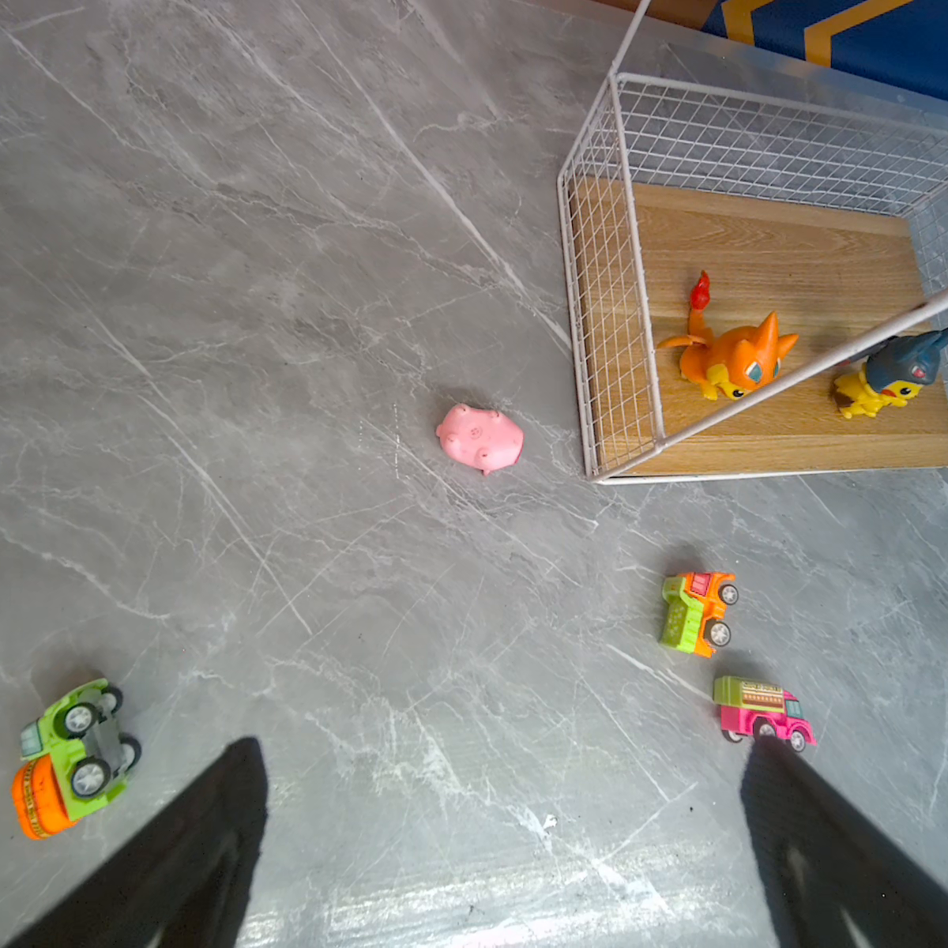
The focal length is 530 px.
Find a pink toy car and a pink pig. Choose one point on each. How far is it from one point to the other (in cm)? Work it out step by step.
Pink toy car: at (758, 709), depth ≈ 30.0 cm
Pink pig: at (478, 436), depth ≈ 28.5 cm
Offset across the image ≈ 21.3 cm
Depth offset = 30.0 - 28.5 = 1.5 cm
Total distance = √(offset across the image² + depth offset²) = √(21.3² + 1.5²) = 21.4 cm
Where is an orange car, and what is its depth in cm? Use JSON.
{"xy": [699, 594], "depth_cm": 30.4}
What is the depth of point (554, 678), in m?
0.298
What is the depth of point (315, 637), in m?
0.271
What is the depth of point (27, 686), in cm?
23.7
